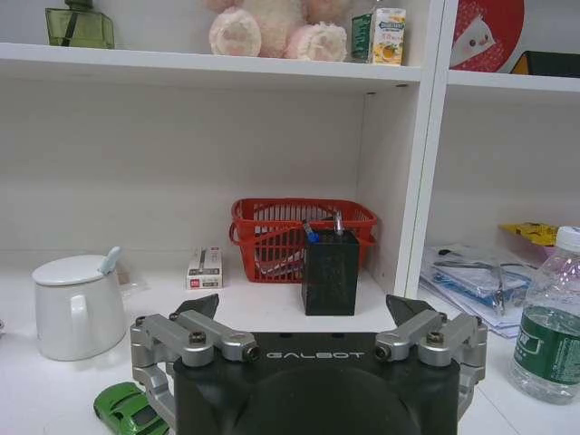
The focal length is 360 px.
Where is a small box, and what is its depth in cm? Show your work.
Pixel: (204, 271)
Edge pixels: (188, 268), (221, 268)
Size in the image = 221 - 188 = 33 px
True size ≈ 5.6 cm
Distance = focal length · true size / size in the image = 360 · 5.6 / 33 = 61.1 cm
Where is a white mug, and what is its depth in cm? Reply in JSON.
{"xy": [79, 303], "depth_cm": 36.5}
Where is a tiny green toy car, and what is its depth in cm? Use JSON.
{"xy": [123, 408], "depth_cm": 30.0}
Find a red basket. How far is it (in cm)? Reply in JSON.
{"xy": [270, 240], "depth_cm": 57.2}
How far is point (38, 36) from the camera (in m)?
0.613
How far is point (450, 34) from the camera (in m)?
0.456
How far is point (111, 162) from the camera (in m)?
0.682
